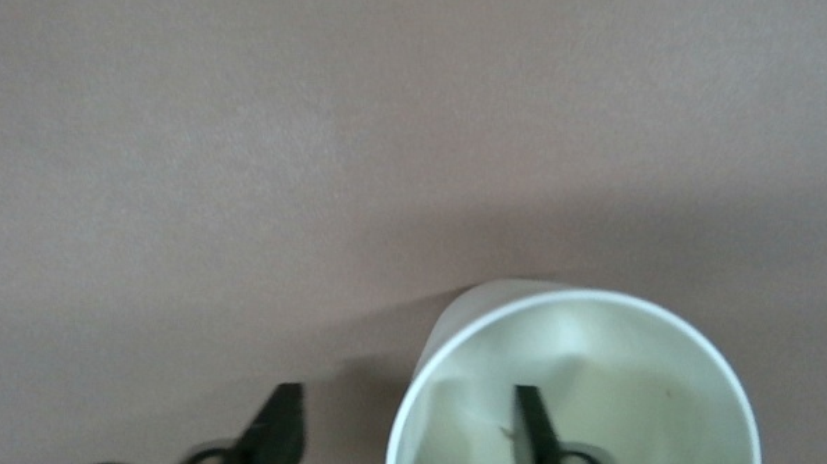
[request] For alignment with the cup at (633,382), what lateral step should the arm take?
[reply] The off-center distance of the cup from the gripper centerline is 2.7 inches right.
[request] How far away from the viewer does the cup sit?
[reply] Along the camera's viewing axis, the cup is 6.5 inches out.
